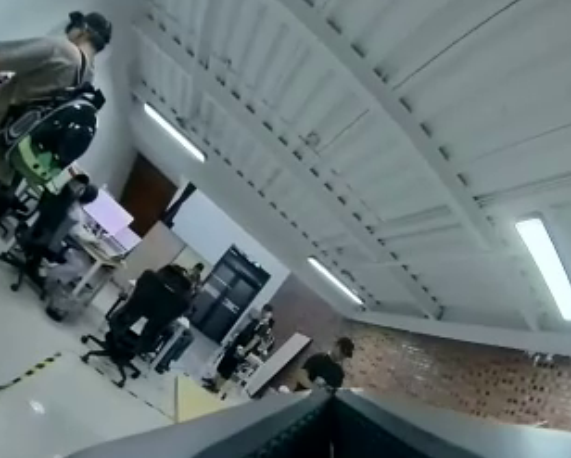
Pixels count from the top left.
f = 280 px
pixel (256, 177) depth estimate (m):
4.32
farther one between pixel (545, 327) and pixel (490, 160):
pixel (545, 327)
range to pixel (89, 423) (m):
1.40
straight-line distance pixel (536, 256) to pixel (545, 327) (m):
1.53
pixel (521, 243) vs pixel (119, 301) nearer:
pixel (521, 243)
pixel (536, 256) depth value (m):
1.40
distance between pixel (89, 423) and pixel (490, 160) (m):
3.19
